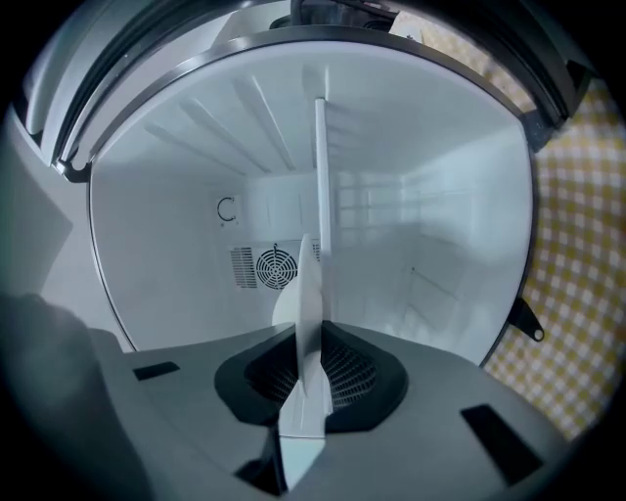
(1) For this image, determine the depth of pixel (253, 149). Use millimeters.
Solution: 136 mm.
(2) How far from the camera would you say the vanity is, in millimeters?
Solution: Not in view.
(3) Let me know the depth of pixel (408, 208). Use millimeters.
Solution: 228 mm.
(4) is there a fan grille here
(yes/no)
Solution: Yes.
